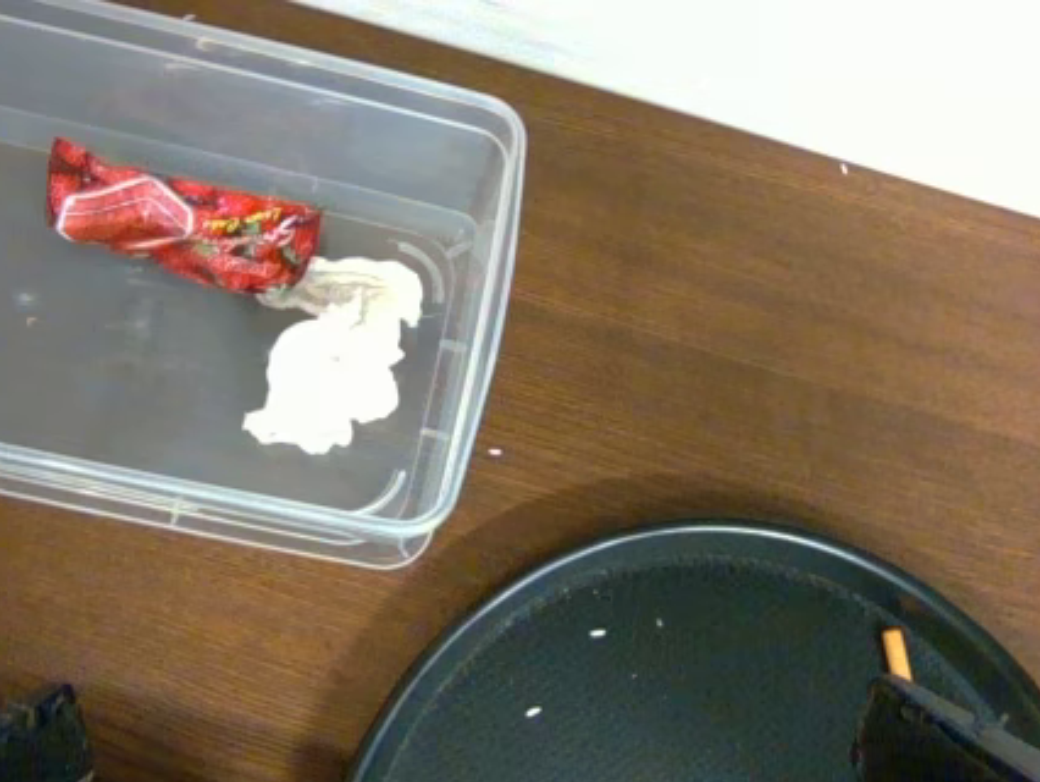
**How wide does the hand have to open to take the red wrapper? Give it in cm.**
4.5

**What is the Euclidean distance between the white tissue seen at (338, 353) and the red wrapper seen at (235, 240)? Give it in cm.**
7.9

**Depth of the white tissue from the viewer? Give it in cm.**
36.2

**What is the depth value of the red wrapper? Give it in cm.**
38.0

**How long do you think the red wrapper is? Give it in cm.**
13.3

